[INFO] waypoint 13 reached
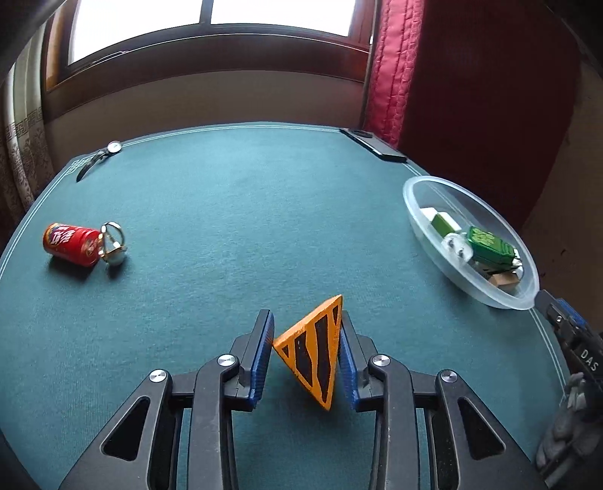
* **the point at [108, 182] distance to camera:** 23.4cm
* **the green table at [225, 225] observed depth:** 20.0cm
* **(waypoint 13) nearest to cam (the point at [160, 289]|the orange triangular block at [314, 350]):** The orange triangular block at [314, 350]
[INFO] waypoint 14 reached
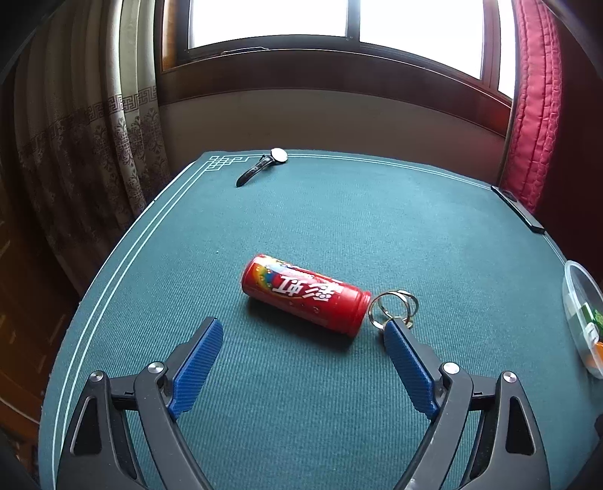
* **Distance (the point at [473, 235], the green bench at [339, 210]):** 18.9cm
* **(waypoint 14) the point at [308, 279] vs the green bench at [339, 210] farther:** The green bench at [339, 210]
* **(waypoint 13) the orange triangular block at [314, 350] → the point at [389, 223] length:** 18.5cm
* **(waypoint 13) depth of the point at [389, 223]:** 24.2cm
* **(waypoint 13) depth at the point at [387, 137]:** 49.4cm
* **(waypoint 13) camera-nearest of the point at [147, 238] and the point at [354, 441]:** The point at [354, 441]
